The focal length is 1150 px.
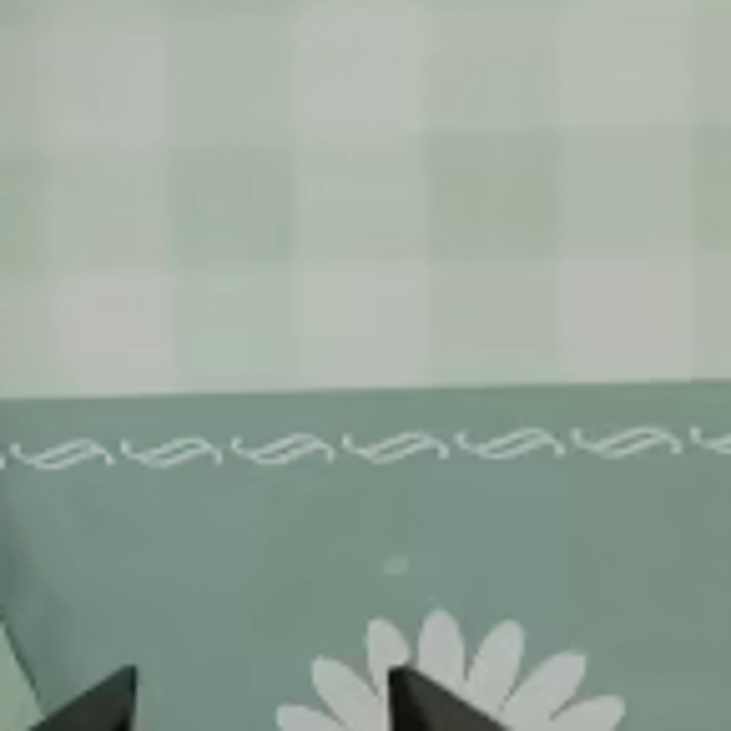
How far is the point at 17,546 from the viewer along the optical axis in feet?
1.198

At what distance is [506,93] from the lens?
1.211 ft

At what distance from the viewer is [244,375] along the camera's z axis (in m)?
0.367

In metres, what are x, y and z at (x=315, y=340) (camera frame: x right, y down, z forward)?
(-0.016, -0.008, 0.367)

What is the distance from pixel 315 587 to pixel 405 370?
7.5 centimetres

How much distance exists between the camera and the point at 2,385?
0.366 meters

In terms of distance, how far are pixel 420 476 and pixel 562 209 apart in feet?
0.304

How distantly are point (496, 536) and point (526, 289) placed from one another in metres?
0.077

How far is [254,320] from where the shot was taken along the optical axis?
36.7 cm

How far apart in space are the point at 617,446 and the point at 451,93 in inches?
4.74

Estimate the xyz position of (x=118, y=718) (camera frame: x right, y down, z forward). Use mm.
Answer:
(-36, 52, 165)

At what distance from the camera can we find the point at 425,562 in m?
0.366

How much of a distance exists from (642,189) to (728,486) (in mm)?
95

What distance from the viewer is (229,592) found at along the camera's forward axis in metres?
0.365

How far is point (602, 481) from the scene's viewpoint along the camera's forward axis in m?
0.366

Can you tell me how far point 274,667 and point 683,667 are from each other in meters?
0.128

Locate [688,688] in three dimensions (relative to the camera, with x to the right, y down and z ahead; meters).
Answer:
(0.101, 0.101, 0.367)

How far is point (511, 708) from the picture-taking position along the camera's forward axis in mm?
365
